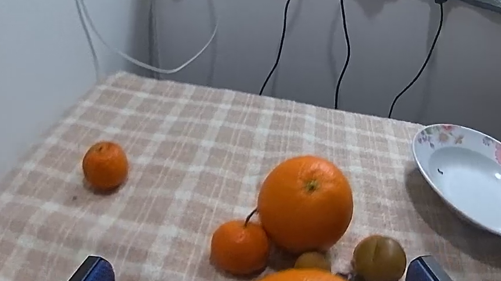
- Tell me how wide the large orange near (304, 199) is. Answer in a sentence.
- The breadth of the large orange near (304, 199) is about 6.0 centimetres.
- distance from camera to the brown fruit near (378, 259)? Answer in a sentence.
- From the viewpoint of this photo, the brown fruit near (378, 259) is 20.7 centimetres away.
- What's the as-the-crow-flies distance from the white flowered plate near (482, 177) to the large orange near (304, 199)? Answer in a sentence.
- distance from the white flowered plate near (482, 177) to the large orange near (304, 199) is roughly 26.1 centimetres
